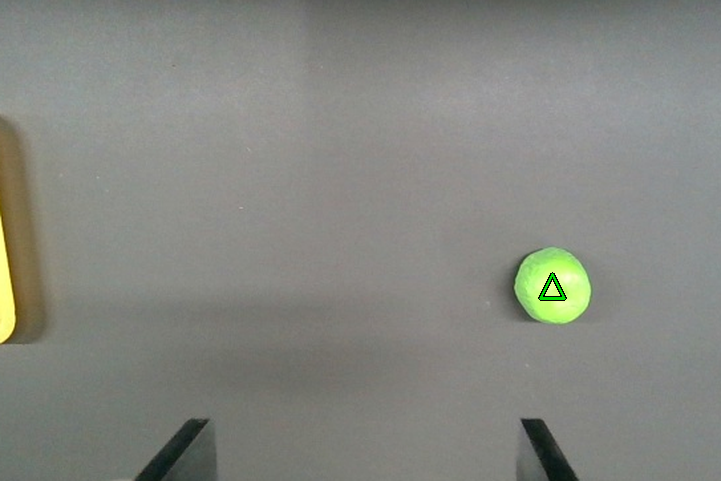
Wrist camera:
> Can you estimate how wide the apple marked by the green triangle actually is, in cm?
7.2 centimetres
